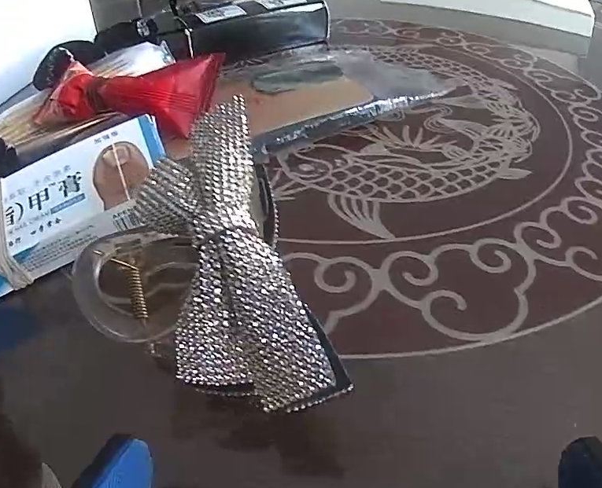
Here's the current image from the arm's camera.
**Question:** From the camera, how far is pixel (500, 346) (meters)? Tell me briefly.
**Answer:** In this image, the depth of pixel (500, 346) is roughly 0.144 meters.

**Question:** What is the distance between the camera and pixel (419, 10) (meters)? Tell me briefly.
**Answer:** Pixel (419, 10) has a depth from the camera of 0.415 meters.

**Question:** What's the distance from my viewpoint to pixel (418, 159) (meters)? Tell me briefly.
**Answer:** The estimated depth of pixel (418, 159) from the camera is 0.223 meters.

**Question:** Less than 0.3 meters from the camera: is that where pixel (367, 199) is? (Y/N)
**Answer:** Y

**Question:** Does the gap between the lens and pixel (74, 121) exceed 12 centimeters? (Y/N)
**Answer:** Y

